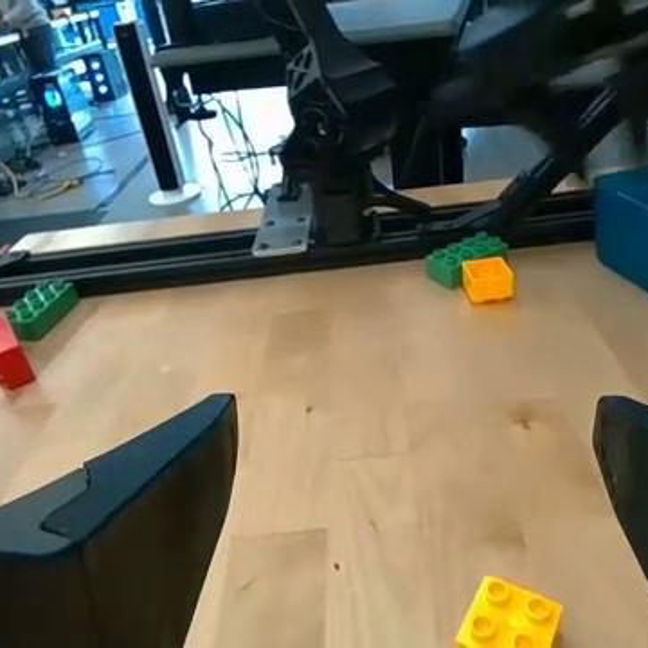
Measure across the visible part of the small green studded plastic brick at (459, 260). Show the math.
Real span: about 6.4 cm
Edges: (432, 278), (494, 238)
Span in pixels = sqrt((494 - 432)^2 + (278 - 238)^2) = 74 px
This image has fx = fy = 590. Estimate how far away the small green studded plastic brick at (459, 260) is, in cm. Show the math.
Distance from the camera = focal length * real span / span in pixels = 590 * 6.4 / 74 = 51.0 cm
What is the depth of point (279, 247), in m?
0.52
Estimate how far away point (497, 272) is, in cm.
44.8
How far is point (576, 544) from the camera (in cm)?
26.7
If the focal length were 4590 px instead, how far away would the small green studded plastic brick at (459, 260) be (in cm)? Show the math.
Distance from the camera = focal length * real span / span in pixels = 4590 * 6.4 / 74 = 397.0 cm
